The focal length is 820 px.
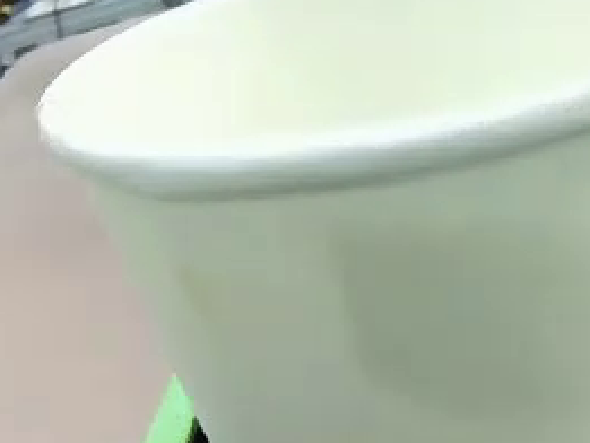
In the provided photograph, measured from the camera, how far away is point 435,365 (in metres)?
0.074

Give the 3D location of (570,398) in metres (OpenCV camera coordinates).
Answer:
(0.027, 0.018, 0.077)

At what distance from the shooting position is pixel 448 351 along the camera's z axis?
0.239 feet

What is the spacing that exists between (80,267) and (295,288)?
0.393m

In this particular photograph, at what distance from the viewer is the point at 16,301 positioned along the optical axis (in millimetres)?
427

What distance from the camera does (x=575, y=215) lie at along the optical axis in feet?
0.219

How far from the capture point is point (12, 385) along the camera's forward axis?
355 mm

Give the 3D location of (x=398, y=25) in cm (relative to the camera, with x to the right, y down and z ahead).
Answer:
(1.7, -3.3, 13.7)

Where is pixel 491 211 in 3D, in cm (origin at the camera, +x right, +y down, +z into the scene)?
(1.6, -0.1, 6.5)

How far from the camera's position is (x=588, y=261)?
7.0 cm

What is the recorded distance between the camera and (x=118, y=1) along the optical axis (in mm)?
2275

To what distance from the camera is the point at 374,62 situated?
13.9 centimetres

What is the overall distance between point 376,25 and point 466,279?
0.079m

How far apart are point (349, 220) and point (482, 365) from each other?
0.020m

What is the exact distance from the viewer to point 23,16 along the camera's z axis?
2284 mm

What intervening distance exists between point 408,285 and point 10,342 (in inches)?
14.14
